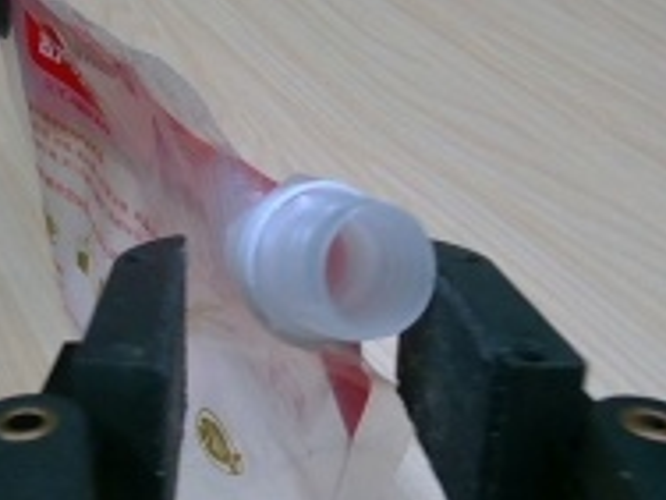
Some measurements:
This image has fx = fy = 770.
Tell me the distance between the camera and the white spout seen at (331, 260). No need to be exact. -> 8 cm.
How far does the camera sit from the spot at (327, 267)? No need to be exact. -> 8 cm.
So how far away from us is the spot at (621, 168) in this picture? No need to be exact. -> 40 cm.
What's nearer the camera in this picture, the spot at (586, 455) or the spot at (302, 164)? -> The spot at (586, 455).
Of the spot at (302, 5) and the spot at (398, 310), which sits deeper in the scene? -> The spot at (302, 5).
does the spot at (157, 342) sit further than 20 cm away from the lens
Reply YES or NO. -> NO.
